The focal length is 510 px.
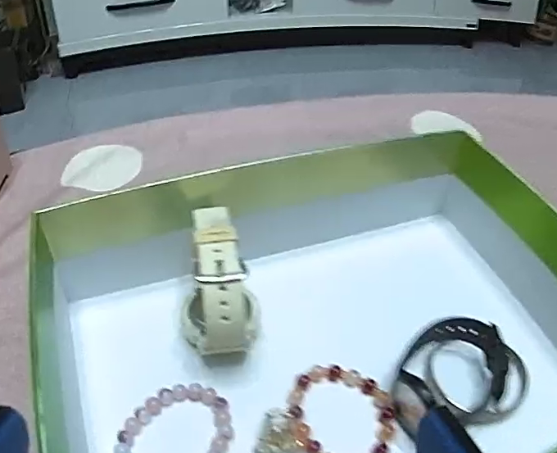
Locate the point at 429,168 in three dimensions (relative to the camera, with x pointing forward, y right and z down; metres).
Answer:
(0.331, 0.103, -0.040)

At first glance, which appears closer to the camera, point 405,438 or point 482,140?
point 405,438

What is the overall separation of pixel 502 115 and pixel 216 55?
145.8cm

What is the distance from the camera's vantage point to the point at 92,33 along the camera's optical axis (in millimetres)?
1559

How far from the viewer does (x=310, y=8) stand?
68.51 inches

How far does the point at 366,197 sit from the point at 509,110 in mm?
310

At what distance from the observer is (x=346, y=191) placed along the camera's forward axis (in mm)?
314

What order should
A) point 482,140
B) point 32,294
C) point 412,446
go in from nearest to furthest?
1. point 32,294
2. point 412,446
3. point 482,140

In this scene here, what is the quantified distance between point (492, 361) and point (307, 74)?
155.9 cm

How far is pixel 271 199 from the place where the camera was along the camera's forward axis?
296 millimetres

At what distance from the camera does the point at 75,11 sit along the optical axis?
149.1 cm

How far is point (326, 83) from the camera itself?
5.332 ft

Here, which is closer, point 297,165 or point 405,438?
point 405,438

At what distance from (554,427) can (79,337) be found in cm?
27.3

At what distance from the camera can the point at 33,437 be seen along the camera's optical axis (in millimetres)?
214

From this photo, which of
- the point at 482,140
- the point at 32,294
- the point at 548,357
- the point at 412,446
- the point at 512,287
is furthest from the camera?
the point at 482,140

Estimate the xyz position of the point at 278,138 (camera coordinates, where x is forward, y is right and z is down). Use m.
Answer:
(0.442, 0.001, -0.078)

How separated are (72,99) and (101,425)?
1.53 meters

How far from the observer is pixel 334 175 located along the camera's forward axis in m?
0.30

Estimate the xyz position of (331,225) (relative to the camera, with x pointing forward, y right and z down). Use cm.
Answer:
(32.8, 3.5, -0.1)

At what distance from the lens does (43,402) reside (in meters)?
0.16

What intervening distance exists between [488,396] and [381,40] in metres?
1.93

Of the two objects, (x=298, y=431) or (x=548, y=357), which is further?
(x=548, y=357)
